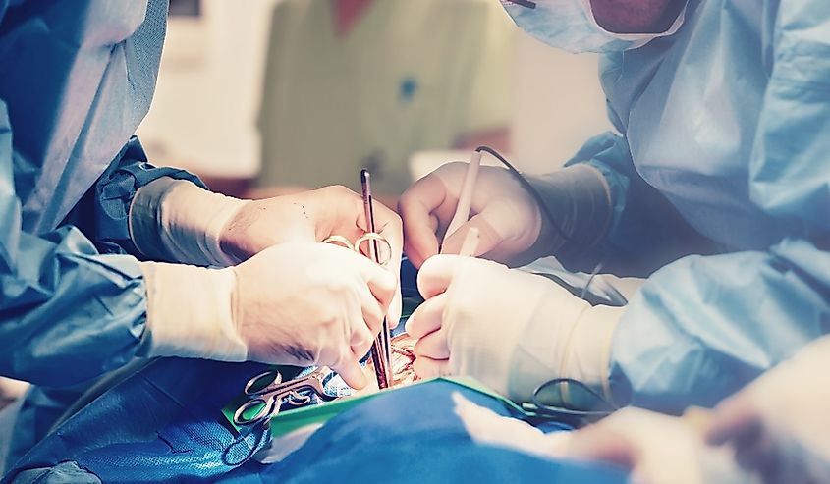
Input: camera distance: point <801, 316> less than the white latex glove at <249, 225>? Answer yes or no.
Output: yes
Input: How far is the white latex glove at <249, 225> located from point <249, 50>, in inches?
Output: 5.5 in
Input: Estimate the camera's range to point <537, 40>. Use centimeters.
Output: 95.8 cm
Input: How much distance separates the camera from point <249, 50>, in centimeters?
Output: 94.2 cm
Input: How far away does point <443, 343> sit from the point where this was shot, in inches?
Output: 36.6 in
